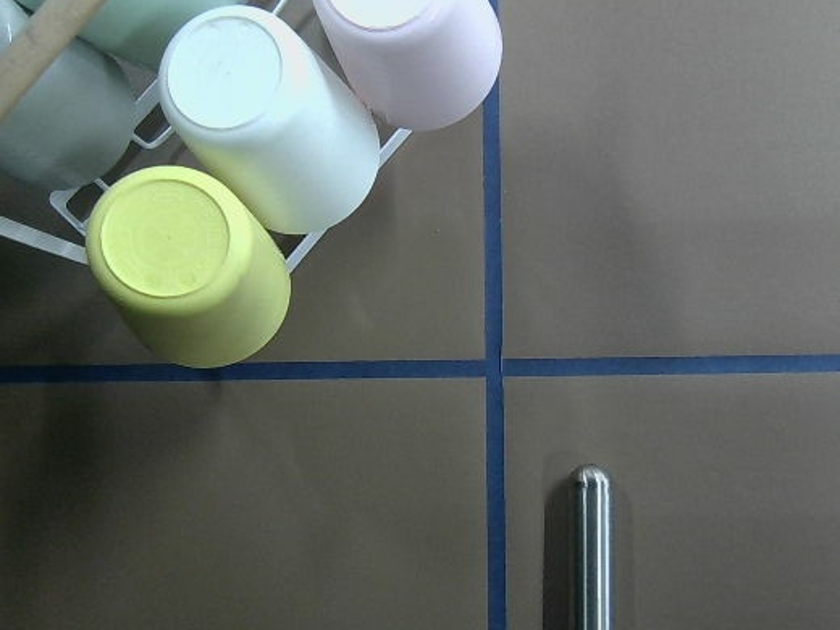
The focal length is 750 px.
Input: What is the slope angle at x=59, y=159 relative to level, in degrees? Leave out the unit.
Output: 85
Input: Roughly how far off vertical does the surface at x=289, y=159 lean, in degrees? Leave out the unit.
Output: 15
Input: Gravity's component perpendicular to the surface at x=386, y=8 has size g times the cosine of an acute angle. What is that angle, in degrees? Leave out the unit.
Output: 16
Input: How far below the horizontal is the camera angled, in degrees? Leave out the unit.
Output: 79
